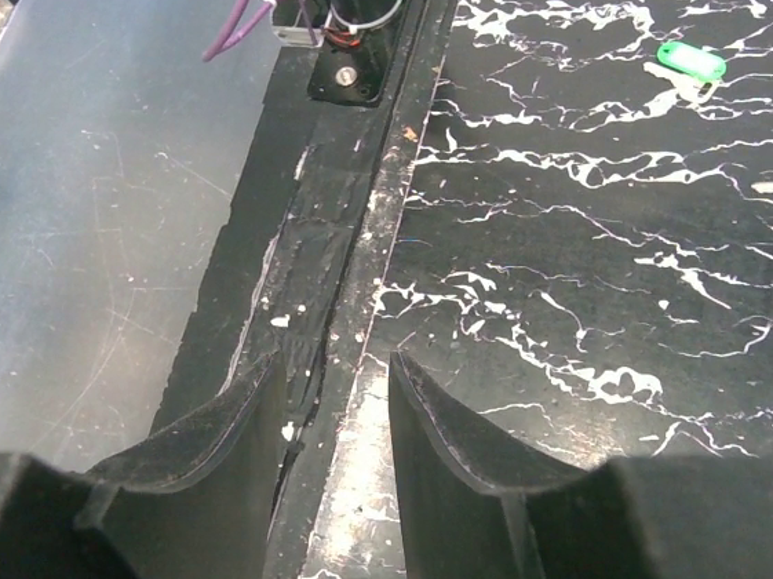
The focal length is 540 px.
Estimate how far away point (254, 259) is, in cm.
45.9
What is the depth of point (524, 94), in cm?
43.8
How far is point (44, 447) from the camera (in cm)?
46.2
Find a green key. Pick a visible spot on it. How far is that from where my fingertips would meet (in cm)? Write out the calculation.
Where the fingertips would meet: at (335, 365), depth ≈ 14.9 cm
Green key: at (700, 64), depth ≈ 40.3 cm
Ahead = object depth − fingertip depth = 40.3 − 14.9 = 25.4 cm
Right of the fingertips ≈ 27.3 cm
Down from the fingertips ≈ -19.3 cm
Distance = √(ahead² + right² + down²) = √(25.4² + 27.3² + (-19.3)²) = 42.0 cm
